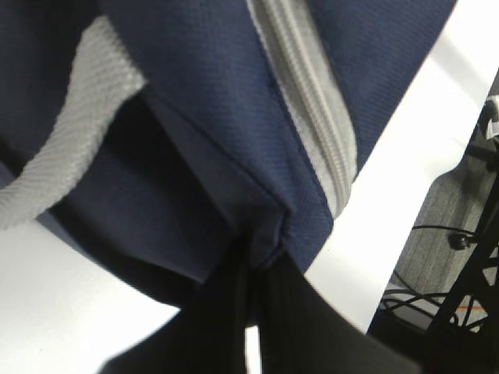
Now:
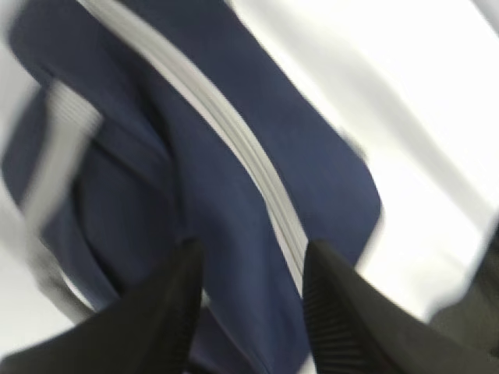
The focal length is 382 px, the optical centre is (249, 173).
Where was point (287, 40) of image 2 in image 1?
out of view
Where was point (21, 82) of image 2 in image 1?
out of view
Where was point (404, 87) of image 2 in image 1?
out of view
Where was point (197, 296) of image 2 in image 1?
on the gripper
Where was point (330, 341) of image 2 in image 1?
on the gripper
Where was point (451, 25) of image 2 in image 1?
out of view
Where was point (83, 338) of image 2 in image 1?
on the gripper
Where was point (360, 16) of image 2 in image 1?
out of view
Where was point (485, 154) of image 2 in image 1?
[478, 27]
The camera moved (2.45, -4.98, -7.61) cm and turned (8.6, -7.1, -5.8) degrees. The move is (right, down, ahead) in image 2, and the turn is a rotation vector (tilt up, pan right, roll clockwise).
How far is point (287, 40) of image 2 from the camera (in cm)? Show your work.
Same point in image 1: out of view, so can't triangulate
Estimated depth ~ 45.4 cm
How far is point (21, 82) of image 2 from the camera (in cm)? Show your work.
Same point in image 1: out of view, so can't triangulate
Estimated depth ~ 35.1 cm
